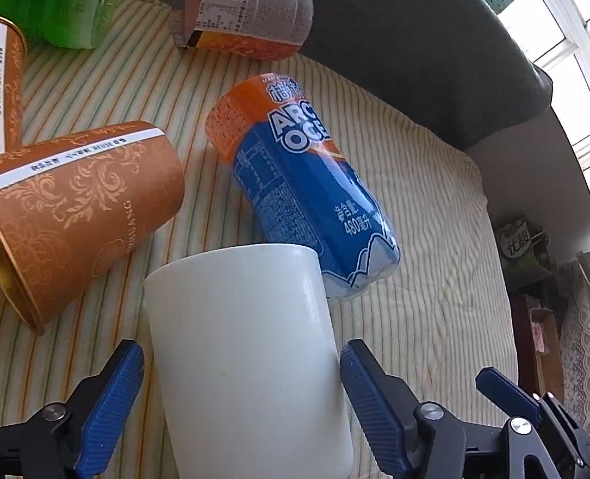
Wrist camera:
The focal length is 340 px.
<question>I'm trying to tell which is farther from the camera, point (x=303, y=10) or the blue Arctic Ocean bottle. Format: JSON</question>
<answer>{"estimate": "point (x=303, y=10)"}</answer>
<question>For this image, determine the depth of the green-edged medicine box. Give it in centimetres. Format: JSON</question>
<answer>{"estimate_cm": null}</answer>
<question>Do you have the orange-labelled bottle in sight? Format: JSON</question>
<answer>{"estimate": true}</answer>
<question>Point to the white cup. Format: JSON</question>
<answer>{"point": [247, 374]}</answer>
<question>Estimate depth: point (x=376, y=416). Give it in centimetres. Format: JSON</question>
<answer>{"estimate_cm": 8.3}</answer>
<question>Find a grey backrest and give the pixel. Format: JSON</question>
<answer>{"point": [384, 5]}</answer>
